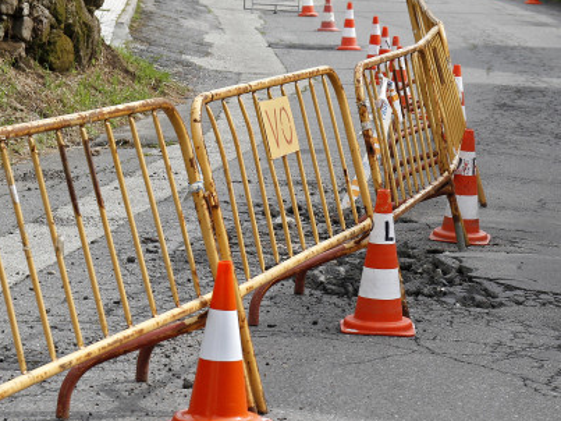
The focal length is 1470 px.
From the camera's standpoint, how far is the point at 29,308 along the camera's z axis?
270 inches

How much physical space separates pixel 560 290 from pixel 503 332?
0.94 metres

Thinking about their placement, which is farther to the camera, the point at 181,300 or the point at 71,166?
the point at 71,166

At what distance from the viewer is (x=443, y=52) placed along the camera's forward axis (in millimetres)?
9345

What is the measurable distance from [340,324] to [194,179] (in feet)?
4.76

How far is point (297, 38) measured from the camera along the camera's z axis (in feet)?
70.7

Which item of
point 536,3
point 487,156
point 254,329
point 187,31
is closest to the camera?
point 254,329

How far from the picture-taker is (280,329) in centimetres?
678

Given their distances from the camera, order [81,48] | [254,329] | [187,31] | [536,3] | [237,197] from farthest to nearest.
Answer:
[536,3] > [187,31] > [81,48] > [237,197] > [254,329]

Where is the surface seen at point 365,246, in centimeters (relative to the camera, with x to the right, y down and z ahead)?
(43, 18, 746)

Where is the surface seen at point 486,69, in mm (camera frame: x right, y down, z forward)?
(2607, -1789, 18496)

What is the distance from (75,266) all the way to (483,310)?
217 centimetres

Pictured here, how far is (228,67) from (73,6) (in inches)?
135

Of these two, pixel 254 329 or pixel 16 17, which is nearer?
pixel 254 329

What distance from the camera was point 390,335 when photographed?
22.0ft

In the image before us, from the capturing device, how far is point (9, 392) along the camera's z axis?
4.66m

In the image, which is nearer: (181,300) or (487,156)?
(181,300)

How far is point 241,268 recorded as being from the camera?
302 inches

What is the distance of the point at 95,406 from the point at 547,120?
9.59m

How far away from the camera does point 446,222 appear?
8815 mm

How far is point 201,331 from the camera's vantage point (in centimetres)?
657

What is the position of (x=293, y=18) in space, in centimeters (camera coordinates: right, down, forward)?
(21, -323, 2477)

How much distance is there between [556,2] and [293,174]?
23.6 meters
